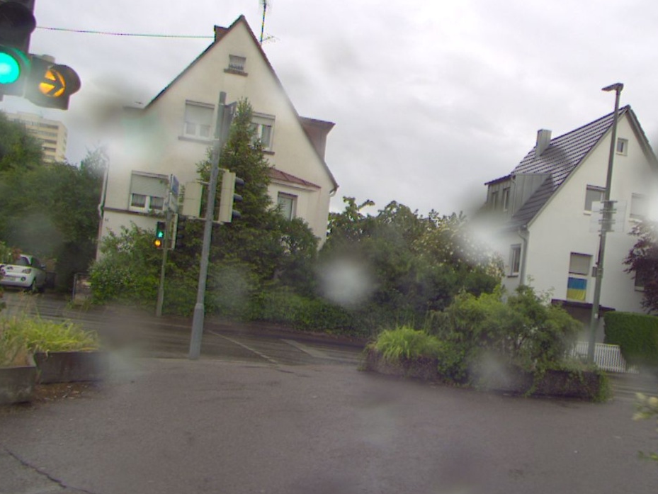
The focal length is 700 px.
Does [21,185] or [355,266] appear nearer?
[355,266]

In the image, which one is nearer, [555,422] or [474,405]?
[555,422]

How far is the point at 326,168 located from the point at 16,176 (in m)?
14.1

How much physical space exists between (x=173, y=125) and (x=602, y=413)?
68.8ft

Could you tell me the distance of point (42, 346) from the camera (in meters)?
7.55

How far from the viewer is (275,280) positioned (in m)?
24.3

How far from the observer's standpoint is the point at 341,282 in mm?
24662

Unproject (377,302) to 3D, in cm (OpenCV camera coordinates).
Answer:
(176, 193, 2473)

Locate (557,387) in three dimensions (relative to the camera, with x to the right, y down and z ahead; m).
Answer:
(3.91, 2.31, 11.51)

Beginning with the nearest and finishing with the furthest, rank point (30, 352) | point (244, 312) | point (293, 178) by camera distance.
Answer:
point (30, 352)
point (244, 312)
point (293, 178)

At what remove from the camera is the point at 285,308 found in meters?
24.2

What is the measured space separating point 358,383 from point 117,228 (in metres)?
17.9

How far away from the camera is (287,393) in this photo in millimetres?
8702

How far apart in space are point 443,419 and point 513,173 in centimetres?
2549

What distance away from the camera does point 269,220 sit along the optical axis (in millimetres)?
24707

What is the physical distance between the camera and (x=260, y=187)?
88.0ft

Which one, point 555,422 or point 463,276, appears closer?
point 555,422

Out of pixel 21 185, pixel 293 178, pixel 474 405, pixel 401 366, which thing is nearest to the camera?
pixel 474 405

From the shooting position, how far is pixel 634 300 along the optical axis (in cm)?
2981

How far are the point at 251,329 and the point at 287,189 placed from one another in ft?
19.5

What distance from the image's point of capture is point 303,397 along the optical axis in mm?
8300

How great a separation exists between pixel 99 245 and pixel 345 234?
15917 millimetres

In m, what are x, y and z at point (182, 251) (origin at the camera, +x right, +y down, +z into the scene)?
(-4.93, 0.19, 24.67)
